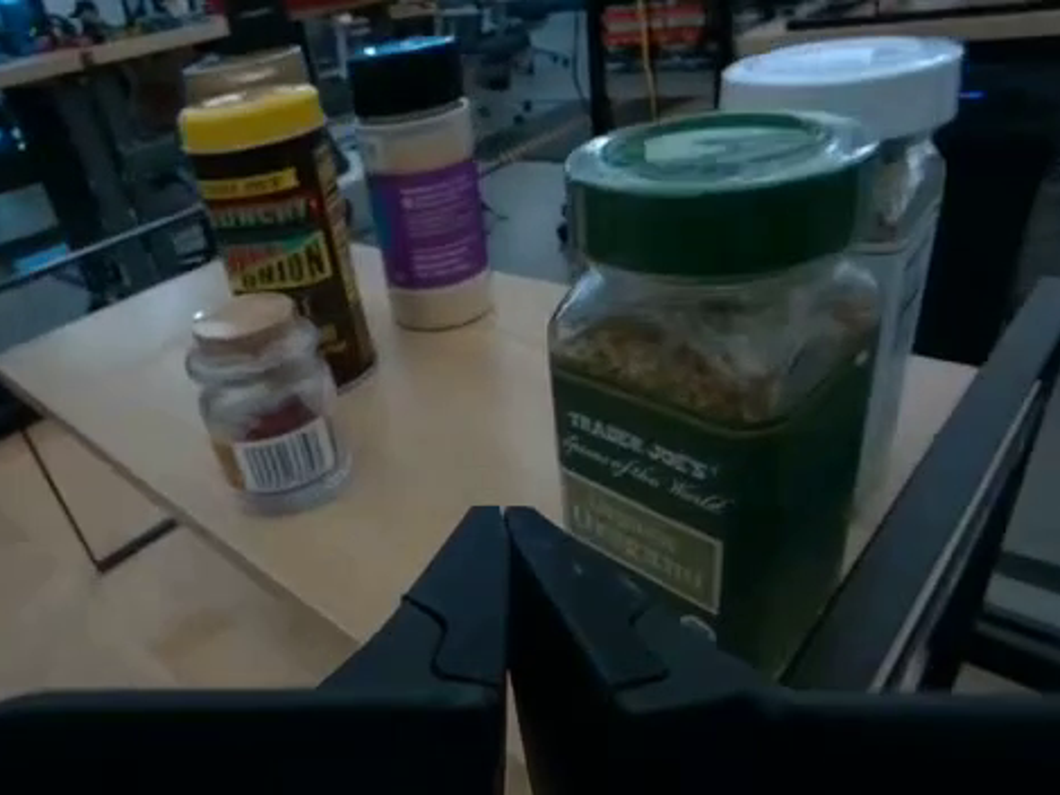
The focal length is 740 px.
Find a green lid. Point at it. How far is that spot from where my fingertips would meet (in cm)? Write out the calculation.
Where the fingertips would meet: at (502, 532), depth ≈ 10.9 cm
Green lid: at (722, 193), depth ≈ 9.6 cm
Ahead = object depth - fingertip depth = 9.6 - 10.9 = -1.3 cm
Right of the fingertips ≈ 2.8 cm
Down from the fingertips ≈ -4.7 cm
Straight-line distance = √(ahead² + right² + down²) = √((-1.3)² + 2.8² + (-4.7)²) = 5.6 cm
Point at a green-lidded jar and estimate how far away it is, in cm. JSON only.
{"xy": [715, 319], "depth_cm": 10.5}
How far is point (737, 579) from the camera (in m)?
0.119
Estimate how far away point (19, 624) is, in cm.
42.0
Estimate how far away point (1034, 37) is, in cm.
170.7
